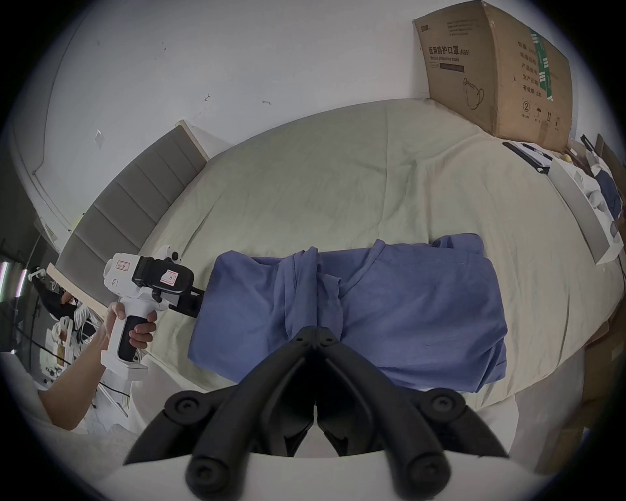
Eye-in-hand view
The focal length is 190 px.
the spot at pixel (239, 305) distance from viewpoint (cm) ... 23.7
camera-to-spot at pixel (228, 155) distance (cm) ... 88.2
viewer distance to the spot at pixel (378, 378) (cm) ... 5.5
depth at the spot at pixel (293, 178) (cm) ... 43.3
